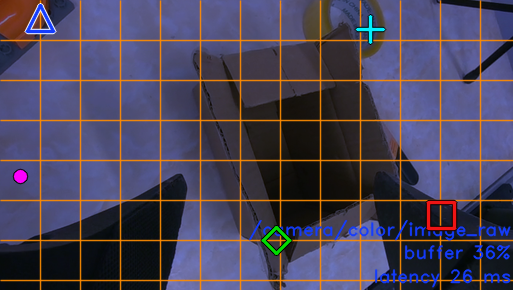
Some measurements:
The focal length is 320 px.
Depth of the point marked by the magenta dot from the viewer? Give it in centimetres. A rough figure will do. 30
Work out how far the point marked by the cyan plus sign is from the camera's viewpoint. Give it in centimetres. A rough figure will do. 43
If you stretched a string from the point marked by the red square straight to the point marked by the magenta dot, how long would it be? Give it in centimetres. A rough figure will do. 34
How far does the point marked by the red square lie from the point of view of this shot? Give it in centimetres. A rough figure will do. 9
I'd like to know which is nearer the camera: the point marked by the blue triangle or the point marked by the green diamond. point marked by the green diamond
